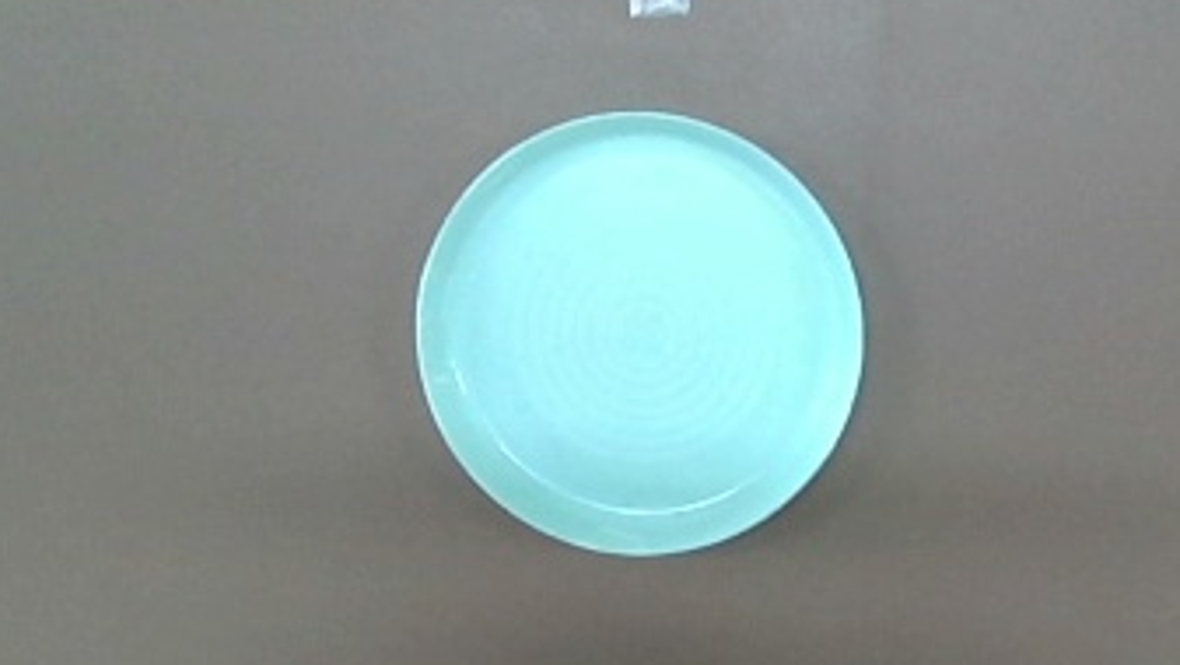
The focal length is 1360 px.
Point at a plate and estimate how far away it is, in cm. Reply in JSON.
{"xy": [639, 292], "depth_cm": 57.3}
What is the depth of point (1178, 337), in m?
0.58
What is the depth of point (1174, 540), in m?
0.59
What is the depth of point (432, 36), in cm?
55.5
